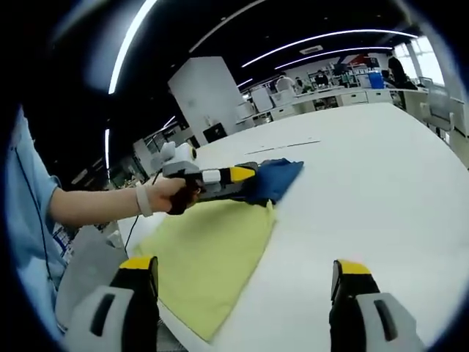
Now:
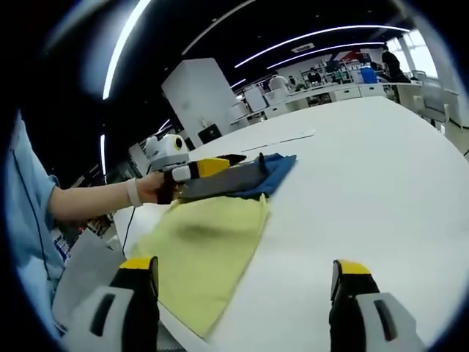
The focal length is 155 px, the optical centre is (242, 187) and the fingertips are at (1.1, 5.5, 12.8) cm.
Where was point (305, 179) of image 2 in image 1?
[312, 186]
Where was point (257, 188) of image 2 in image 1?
[264, 194]
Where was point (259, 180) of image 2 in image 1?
[266, 185]
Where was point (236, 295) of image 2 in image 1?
[241, 299]
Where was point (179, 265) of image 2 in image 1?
[183, 269]
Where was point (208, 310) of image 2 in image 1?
[213, 314]
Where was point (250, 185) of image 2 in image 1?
[256, 190]
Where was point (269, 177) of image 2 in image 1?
[275, 182]
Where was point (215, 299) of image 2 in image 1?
[220, 304]
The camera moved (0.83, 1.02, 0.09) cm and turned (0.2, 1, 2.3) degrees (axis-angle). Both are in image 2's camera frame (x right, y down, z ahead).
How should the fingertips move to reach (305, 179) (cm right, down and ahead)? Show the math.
In image 1: (312, 186)
Lens distortion: small
Corrected for the turn = (312, 186) rotated by (-0.2, -1, -2.3) degrees = (309, 184)
Disparity in y = 184 - 179 = 5 px, too small to triangulate
Depth by eye ≈ 26.9 cm
Right of the camera ≈ 11.7 cm
Down from the camera ≈ -1.5 cm
From the fingertips = (right, down, depth) - fingertips = (11.7, -1.5, 26.9) - (1.1, 5.5, 12.8) = (10.6, -7.0, 14.1) cm
Between the fingers? no
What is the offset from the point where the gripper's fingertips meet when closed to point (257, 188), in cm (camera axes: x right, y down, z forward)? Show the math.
In image 1: (264, 194)
Lens distortion: small
Corrected for the turn = (264, 194) rotated by (-0.2, -1, -2.3) degrees = (262, 194)
Disparity in y = 194 - 188 = 6 px, too small to triangulate
Depth by eye ≈ 29.9 cm
Right of the camera = (x - centre x) * depth / focal length = (257 - 242) * 29.9 / 155 = 2.9 cm
Down from the camera = (y - centre y) * depth / focal length = (188 - 187) * 29.9 / 155 = 0.2 cm
From the fingertips = (right, down, depth) - fingertips = (2.9, 0.2, 29.9) - (1.1, 5.5, 12.8) = (1.8, -5.3, 17.1) cm
Between the fingers? no
